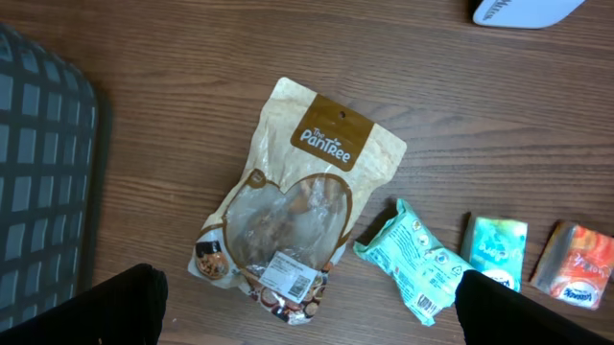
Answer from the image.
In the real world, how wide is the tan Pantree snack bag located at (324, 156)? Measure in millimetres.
About 129 millimetres across.
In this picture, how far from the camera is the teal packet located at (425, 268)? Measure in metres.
It's roughly 0.316 metres from the lens.
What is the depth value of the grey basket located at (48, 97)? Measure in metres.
The grey basket located at (48, 97) sits about 0.246 metres away.
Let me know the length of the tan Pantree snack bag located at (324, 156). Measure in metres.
Maybe 0.215 metres.
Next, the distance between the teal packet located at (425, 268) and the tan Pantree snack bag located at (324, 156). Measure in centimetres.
Approximately 15.4 centimetres.
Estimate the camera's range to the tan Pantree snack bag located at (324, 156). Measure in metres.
I'd estimate 0.309 metres.
